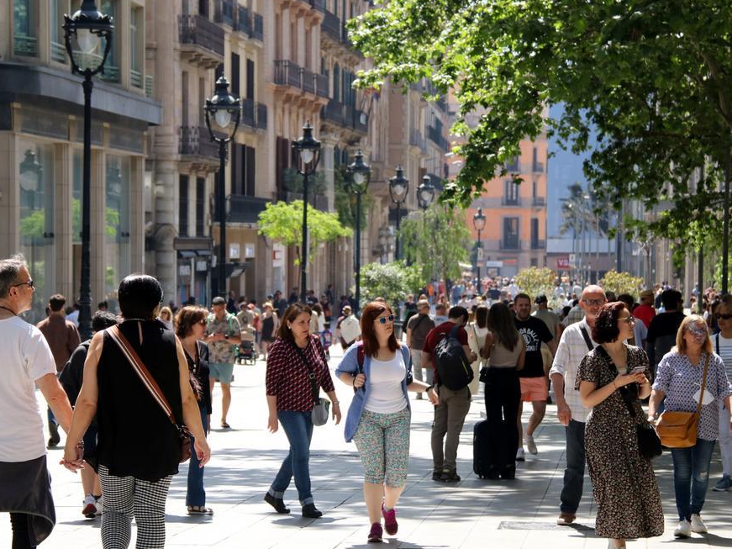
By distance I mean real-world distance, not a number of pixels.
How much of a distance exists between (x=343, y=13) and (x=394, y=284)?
28.4 metres

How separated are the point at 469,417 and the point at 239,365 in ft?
54.7

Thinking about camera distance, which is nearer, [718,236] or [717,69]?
[717,69]

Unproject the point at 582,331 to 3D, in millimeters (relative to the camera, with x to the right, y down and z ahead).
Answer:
(1555, 410, 11798)

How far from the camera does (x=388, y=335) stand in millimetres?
11368

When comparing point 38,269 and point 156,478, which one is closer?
point 156,478

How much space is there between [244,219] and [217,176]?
12.0ft

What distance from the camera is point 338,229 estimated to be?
54467 mm

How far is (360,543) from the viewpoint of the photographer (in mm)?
11063

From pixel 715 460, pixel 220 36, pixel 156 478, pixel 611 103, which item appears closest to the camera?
pixel 156 478

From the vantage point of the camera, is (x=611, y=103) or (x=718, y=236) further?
(x=718, y=236)

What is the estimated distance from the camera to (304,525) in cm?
1193

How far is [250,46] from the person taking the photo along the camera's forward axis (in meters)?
56.9

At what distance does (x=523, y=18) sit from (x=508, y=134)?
312 centimetres

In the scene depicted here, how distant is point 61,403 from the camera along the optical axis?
7.80m

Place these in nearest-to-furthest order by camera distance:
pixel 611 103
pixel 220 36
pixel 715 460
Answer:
pixel 715 460 → pixel 611 103 → pixel 220 36

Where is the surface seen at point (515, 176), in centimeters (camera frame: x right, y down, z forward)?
(233, -152, 2564)

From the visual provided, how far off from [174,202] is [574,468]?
3681 cm

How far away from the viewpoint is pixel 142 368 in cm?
803

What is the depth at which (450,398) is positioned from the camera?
15.1 metres

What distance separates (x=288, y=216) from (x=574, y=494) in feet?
131

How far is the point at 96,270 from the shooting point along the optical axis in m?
38.9

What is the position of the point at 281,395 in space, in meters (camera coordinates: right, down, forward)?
(-0.63, 0.89, 12.06)
